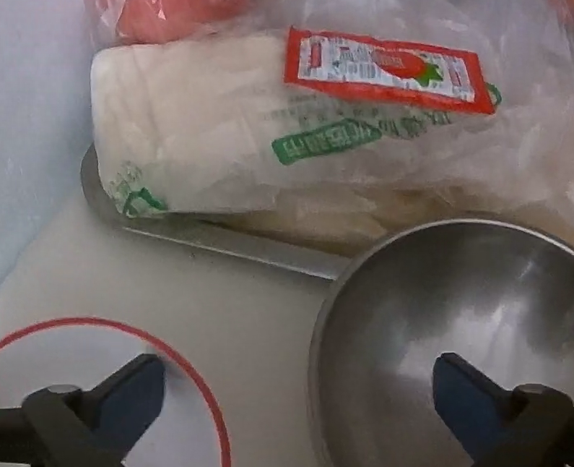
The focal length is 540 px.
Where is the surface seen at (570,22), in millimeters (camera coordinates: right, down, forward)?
(125, -93, 202)

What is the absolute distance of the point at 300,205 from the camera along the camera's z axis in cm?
20.3

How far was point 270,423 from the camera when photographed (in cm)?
18.0

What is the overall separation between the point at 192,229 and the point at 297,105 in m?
0.07

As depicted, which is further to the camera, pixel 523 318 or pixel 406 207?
pixel 406 207

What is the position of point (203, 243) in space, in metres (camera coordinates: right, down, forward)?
(-0.033, 0.004, 0.212)

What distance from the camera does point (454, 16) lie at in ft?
0.69

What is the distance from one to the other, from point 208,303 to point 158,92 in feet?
0.27

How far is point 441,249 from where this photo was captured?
6.82 inches

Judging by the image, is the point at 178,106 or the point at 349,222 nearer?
the point at 178,106

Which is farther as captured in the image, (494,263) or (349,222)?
(349,222)

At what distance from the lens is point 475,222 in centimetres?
17.1

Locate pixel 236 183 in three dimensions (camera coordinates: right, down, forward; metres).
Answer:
(-0.017, -0.017, 0.181)

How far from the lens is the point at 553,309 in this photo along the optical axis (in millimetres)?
171

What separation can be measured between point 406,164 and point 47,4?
0.15 m

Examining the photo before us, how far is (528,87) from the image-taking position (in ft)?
0.64

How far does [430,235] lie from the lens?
171mm

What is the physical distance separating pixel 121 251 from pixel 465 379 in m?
0.15

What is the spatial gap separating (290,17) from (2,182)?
13.3cm

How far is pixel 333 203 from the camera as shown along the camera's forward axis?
0.20 metres

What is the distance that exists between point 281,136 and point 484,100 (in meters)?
0.08
